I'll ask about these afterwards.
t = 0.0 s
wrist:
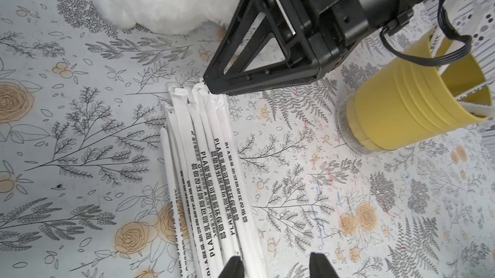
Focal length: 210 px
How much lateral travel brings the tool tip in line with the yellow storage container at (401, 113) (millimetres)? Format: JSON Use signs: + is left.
{"left_mm": -150}
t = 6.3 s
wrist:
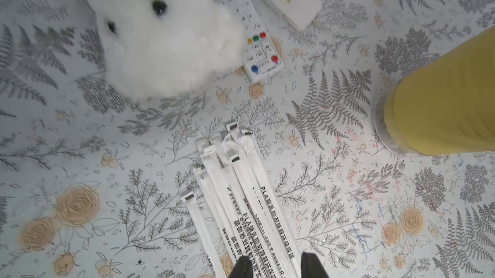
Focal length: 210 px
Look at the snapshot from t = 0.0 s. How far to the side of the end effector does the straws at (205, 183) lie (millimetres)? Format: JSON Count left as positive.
{"left_mm": 75}
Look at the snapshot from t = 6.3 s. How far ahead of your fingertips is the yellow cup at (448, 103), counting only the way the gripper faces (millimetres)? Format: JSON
{"estimate_mm": 131}
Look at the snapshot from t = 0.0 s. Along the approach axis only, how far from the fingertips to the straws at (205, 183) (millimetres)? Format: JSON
{"estimate_mm": 123}
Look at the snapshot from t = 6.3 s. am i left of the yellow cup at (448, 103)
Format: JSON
{"estimate": true}
